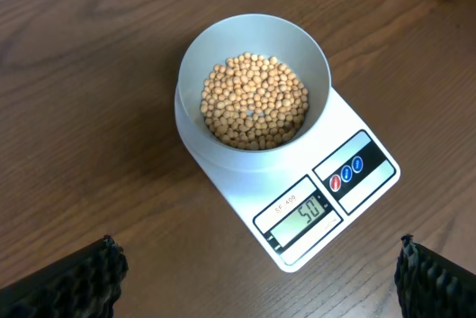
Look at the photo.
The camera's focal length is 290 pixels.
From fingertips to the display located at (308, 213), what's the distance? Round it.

The gap is 18 cm.

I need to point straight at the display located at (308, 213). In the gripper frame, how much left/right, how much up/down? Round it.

You'd move 4 cm right and 9 cm down.

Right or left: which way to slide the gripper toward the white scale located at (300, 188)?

Should be right.

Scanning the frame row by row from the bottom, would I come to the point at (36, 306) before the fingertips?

Yes.

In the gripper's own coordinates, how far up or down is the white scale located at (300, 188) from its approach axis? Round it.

You'd move 7 cm down.

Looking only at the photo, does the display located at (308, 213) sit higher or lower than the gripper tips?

The display located at (308, 213) is higher in the photo.

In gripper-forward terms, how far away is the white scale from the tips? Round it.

About 16 cm along the axis.

